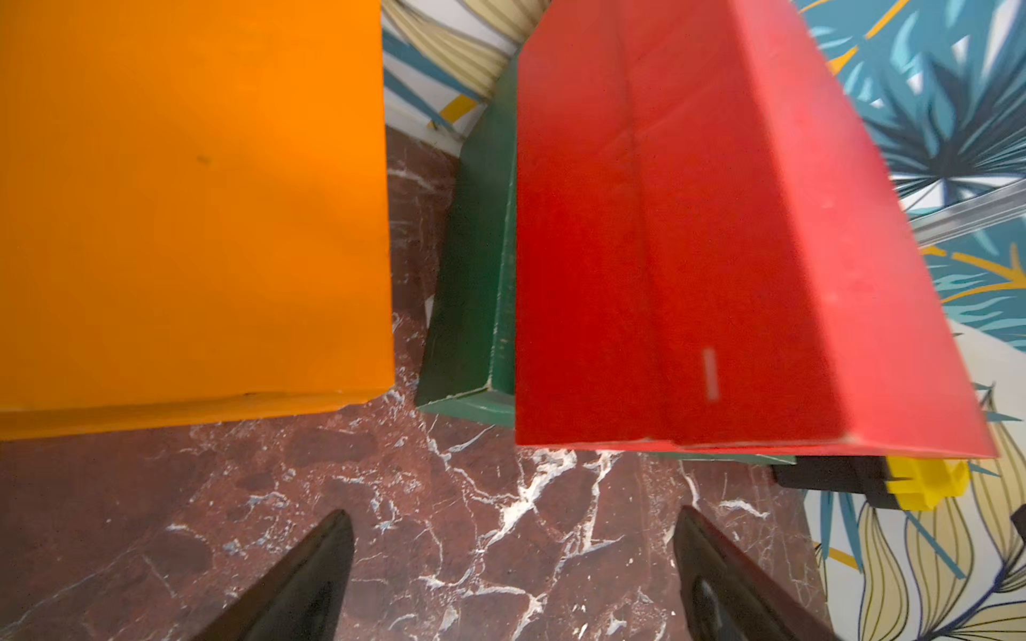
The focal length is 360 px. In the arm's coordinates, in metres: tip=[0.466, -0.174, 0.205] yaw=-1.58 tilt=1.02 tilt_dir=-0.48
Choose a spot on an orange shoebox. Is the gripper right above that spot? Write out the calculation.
Orange shoebox: at (189, 211)
Spot straight below the gripper: (345, 497)
Error right in the picture ≈ -0.094 m
Error up in the picture ≈ 0.091 m
Picture right, in the arm's axes = (cos(yaw), sin(yaw)) = (cos(-1.58), sin(-1.58)) = (-0.009, -1.000)
Picture up, in the arm's axes = (-sin(yaw), cos(yaw)) = (1.000, -0.009)
Move = error right · picture right + error up · picture up = -0.094 · (-0.009, -1.000) + 0.091 · (1.000, -0.009) = (0.092, 0.093) m
New position = tip + move = (0.466, -0.174) + (0.092, 0.093) = (0.558, -0.081) m
Length of the move = √(0.092² + 0.093²) = 0.131 m
Lined up (within 0.02 m)? 0.131 ≥ 0.02, so no
